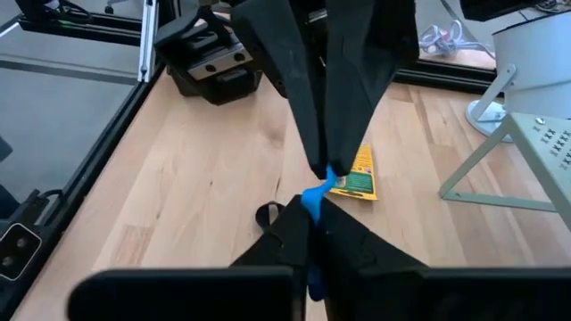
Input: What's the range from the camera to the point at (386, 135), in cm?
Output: ~47.9cm
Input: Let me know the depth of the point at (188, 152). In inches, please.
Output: ~16.3in
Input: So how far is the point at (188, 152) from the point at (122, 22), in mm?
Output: ~371mm
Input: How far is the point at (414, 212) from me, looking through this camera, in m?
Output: ~0.389m
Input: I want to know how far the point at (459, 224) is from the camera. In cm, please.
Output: ~38.4cm
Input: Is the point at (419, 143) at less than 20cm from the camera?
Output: no
